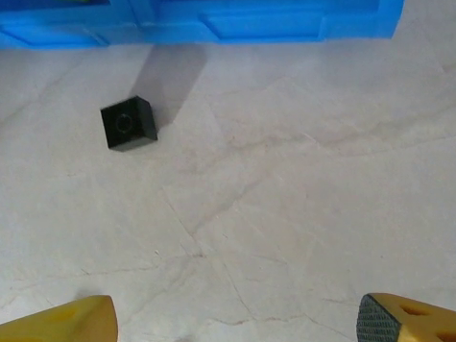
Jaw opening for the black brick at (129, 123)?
about 0.036m
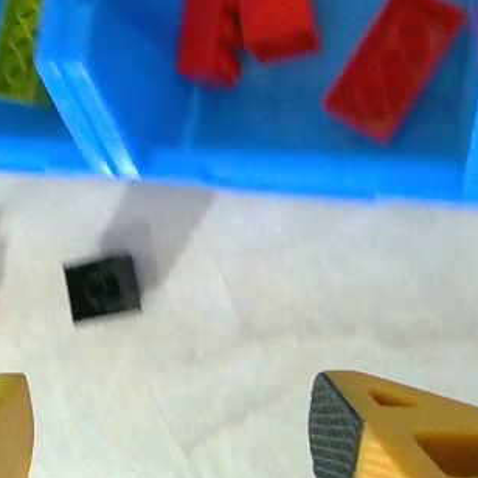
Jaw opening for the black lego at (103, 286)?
about 0.036m
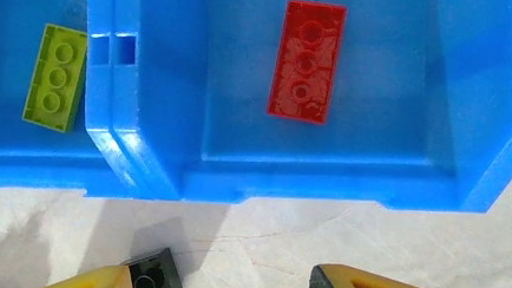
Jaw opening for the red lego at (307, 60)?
about 0.032m
